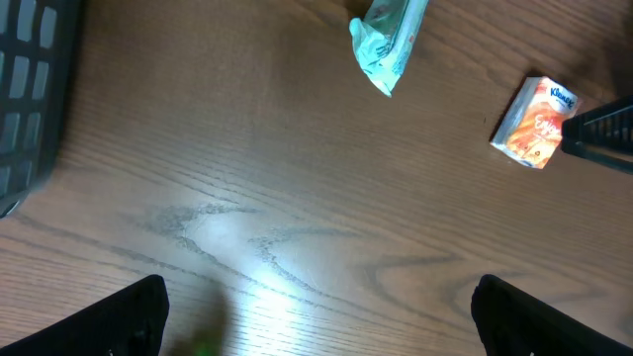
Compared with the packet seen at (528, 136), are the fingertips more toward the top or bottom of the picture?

bottom

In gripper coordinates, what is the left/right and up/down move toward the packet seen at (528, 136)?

right by 20.0 cm, down by 2.6 cm

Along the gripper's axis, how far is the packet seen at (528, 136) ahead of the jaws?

approx. 22.1 cm

